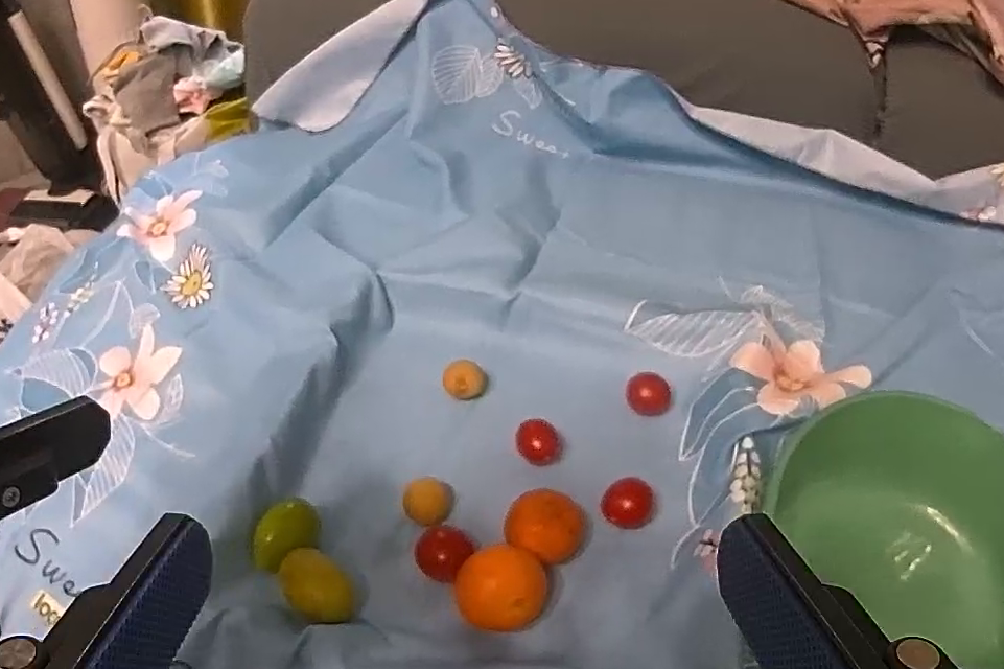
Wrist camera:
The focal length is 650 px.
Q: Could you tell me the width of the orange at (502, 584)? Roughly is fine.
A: Maybe 5 centimeters.
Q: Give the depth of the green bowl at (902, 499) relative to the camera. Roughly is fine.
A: Roughly 32 centimeters.
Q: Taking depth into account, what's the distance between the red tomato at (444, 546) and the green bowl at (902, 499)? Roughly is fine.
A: About 28 centimeters apart.
